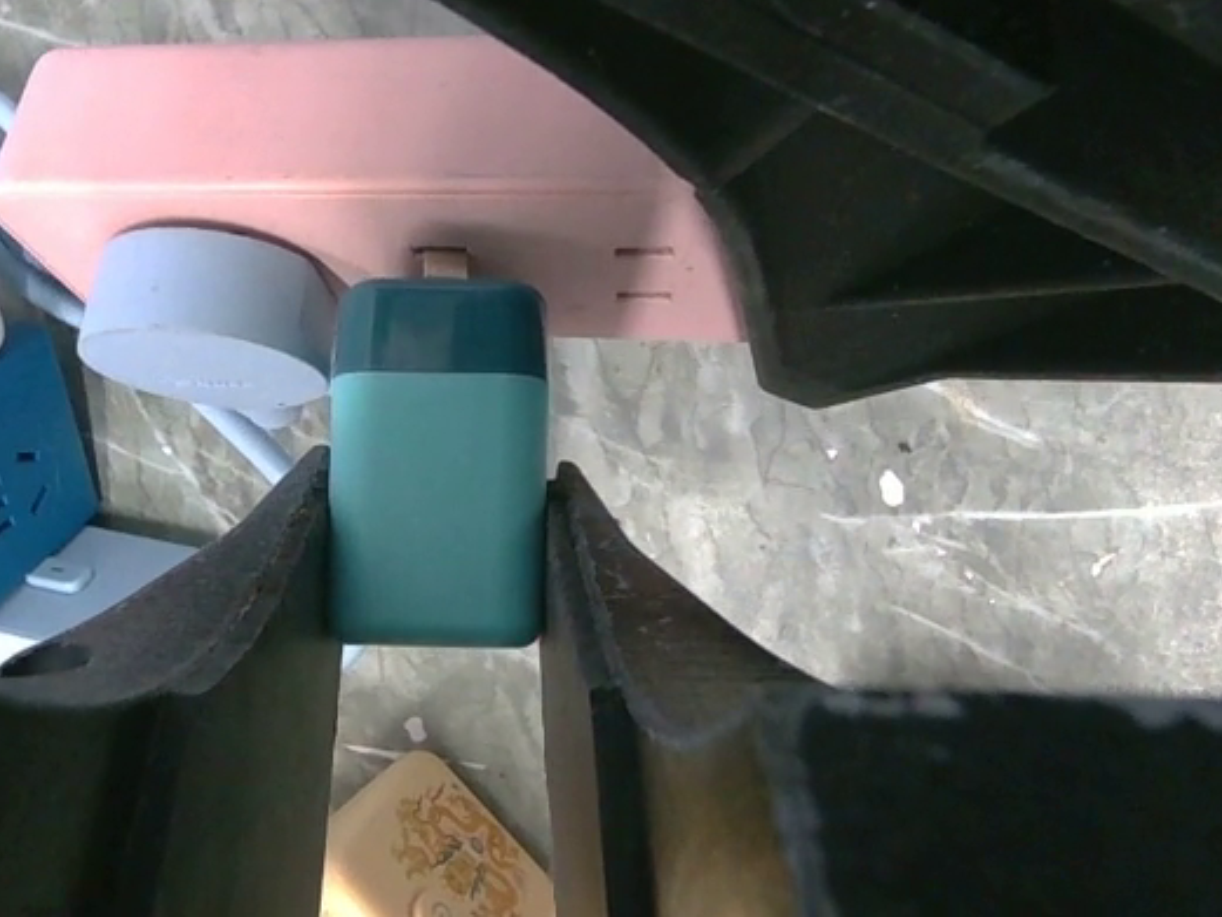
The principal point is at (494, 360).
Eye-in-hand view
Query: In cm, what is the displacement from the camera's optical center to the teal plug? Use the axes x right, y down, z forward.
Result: [-0.7, -0.1, 12.1]
